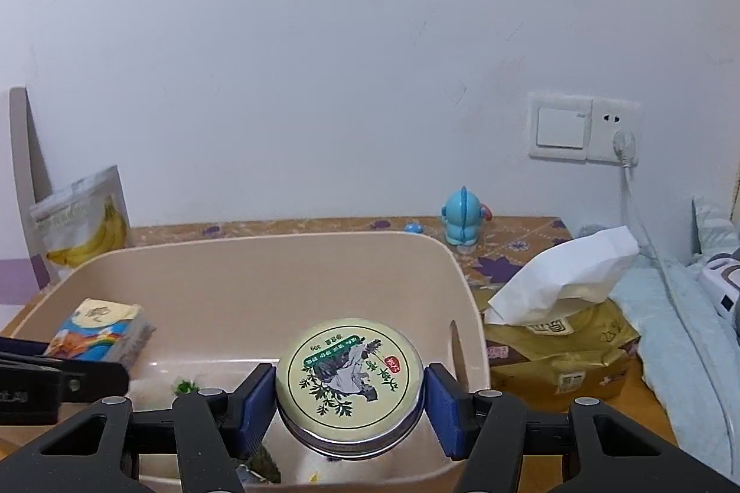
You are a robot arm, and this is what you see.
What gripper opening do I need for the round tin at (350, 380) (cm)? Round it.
Somewhere near 4 cm.

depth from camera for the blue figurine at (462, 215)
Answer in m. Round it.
About 0.50 m from the camera.

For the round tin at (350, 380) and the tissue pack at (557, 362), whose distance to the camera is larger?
The tissue pack.

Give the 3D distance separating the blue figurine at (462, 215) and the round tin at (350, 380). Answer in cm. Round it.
Roughly 41 cm.

